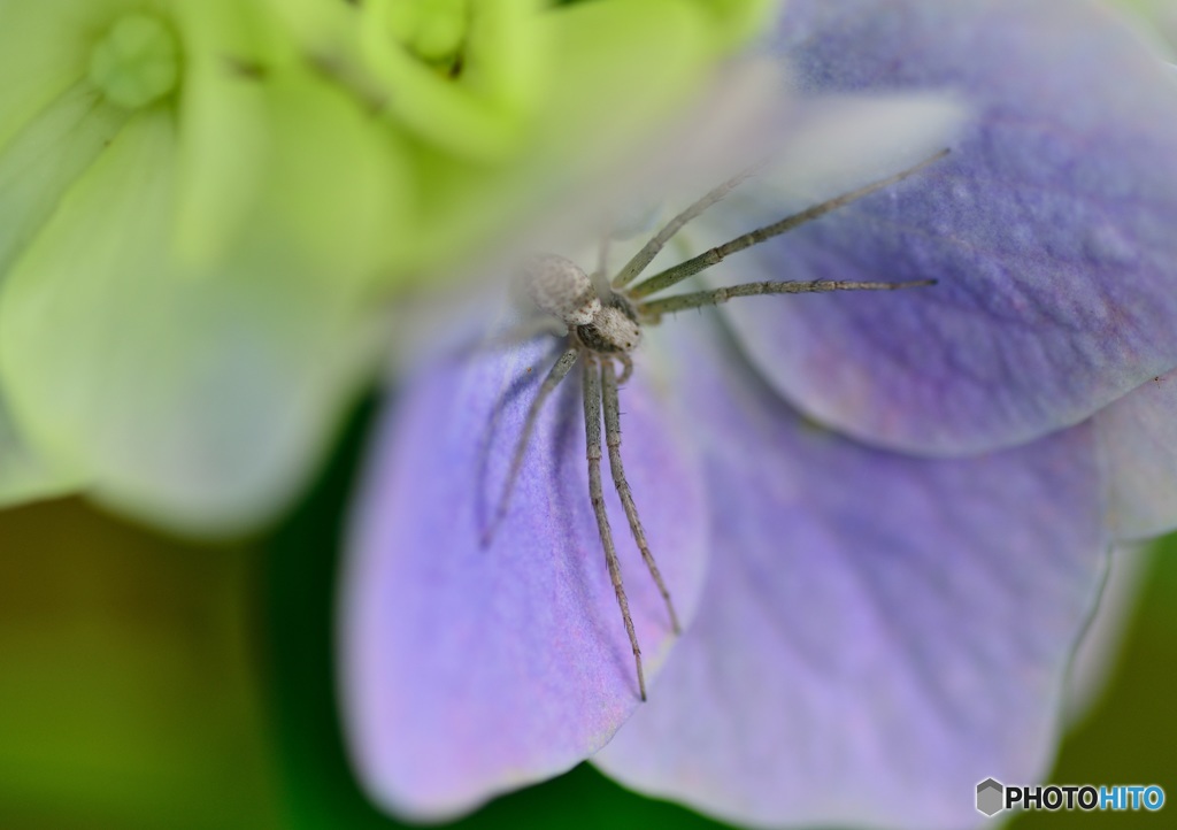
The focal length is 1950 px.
Q: How wide must the gripper open to fit around the pale spider on petal at (620, 333)? A rough figure will do.
A: 2 centimeters
Q: I'd like the distance from the camera to the pale spider on petal at (620, 333). A rough figure will do.
A: 8 centimeters
Q: Is the breadth of the purple petal at (509, 602) smaller than 2.6 centimeters?
A: Yep
